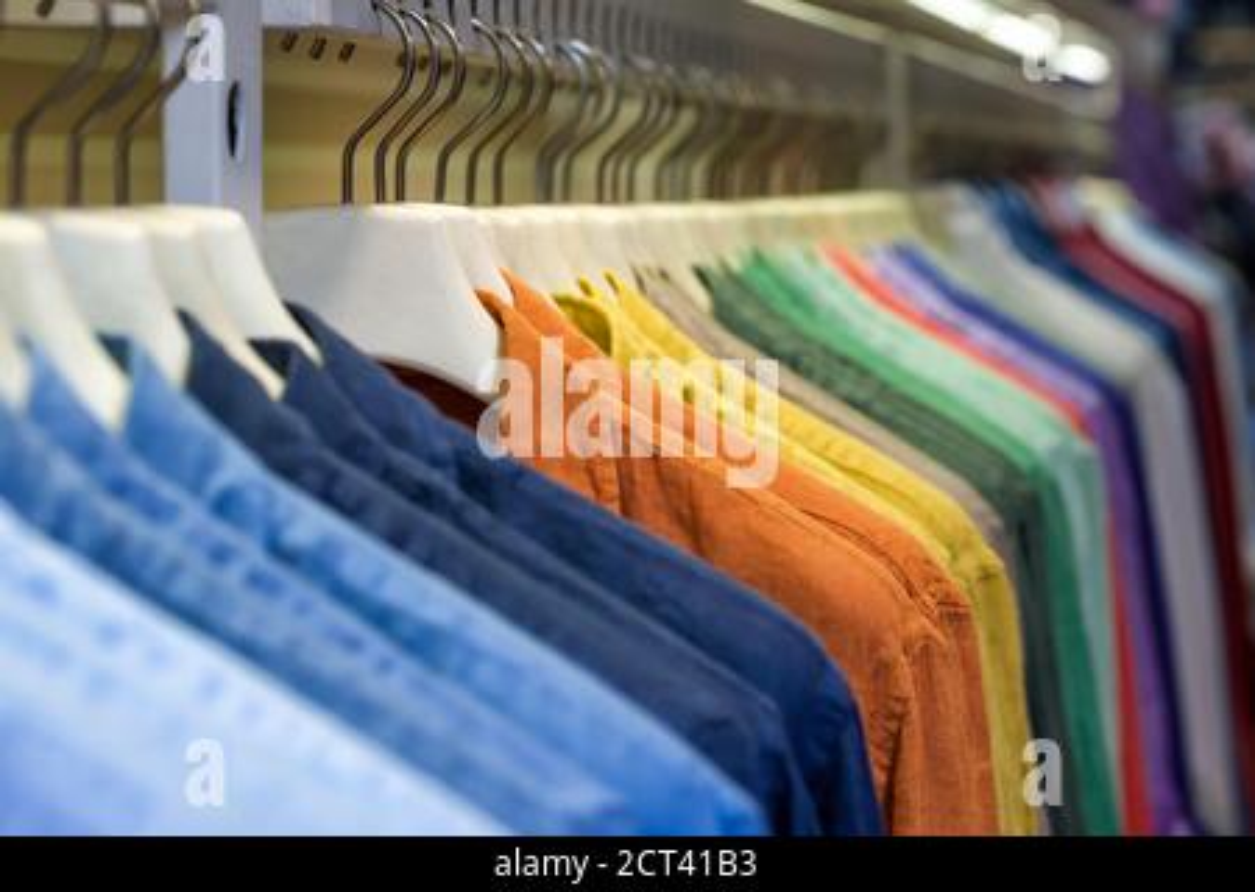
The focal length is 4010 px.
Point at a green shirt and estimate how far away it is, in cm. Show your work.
Position in the image: (988, 469)
Endpoints: (765, 257), (1116, 826)
Apparent span = sqrt((1116 - 765)**2 + (826 - 257)**2) = 669 px
Real span ~ 38.1 cm
Distance = focal length * real span / apparent span = 4010 * 38.1 / 669 = 228.4 cm
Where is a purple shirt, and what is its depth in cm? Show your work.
Position in the image: (1116, 494)
Endpoints: (893, 249), (1189, 823)
Apparent span = sqrt((1189 - 893)**2 + (823 - 249)**2) = 646 px
Real span ~ 44.3 cm
Distance = focal length * real span / apparent span = 4010 * 44.3 / 646 = 275.0 cm
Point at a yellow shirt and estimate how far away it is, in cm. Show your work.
Position in the image: (863, 486)
Endpoints: (612, 280), (1036, 820)
Apparent span = sqrt((1036 - 612)**2 + (820 - 280)**2) = 687 px
Real span ~ 34.7 cm
Distance = focal length * real span / apparent span = 4010 * 34.7 / 687 = 202.5 cm
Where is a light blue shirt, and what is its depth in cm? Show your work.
Position in the image: (436, 623)
Endpoints: (40, 377), (759, 829)
Apparent span = sqrt((759 - 40)**2 + (829 - 377)**2) = 849 px
Real span ~ 32.3 cm
Distance = focal length * real span / apparent span = 4010 * 32.3 / 849 = 152.6 cm
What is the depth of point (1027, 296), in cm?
318.3
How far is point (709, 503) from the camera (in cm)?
183.7
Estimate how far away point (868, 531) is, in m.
1.894
